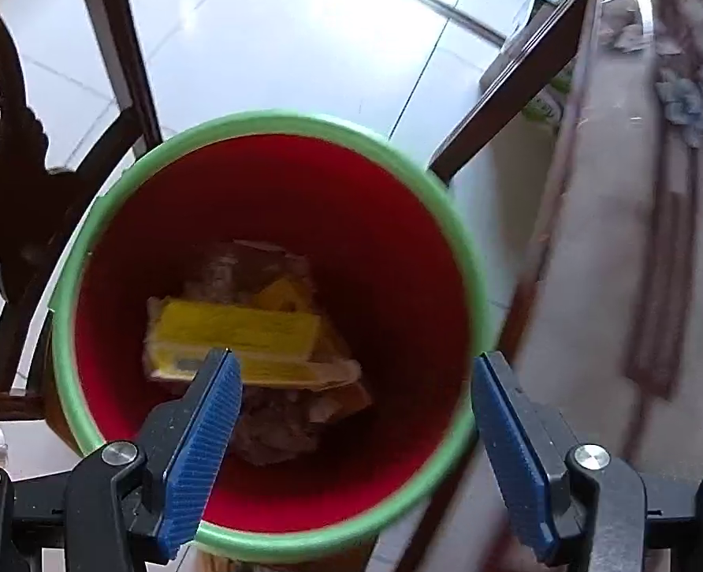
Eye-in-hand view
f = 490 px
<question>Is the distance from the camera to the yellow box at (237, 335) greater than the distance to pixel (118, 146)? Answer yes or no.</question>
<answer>no</answer>
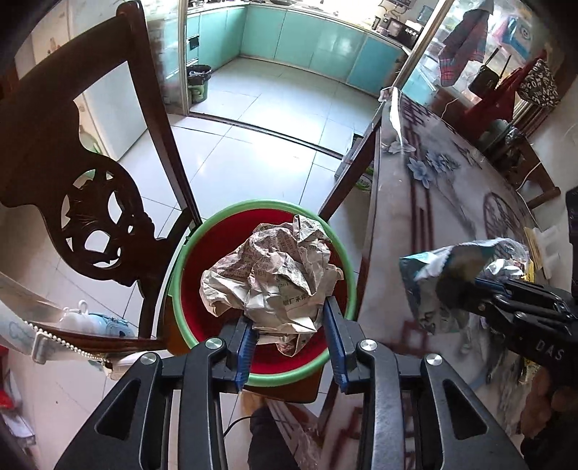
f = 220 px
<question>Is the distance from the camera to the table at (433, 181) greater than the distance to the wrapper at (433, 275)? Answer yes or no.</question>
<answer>yes</answer>
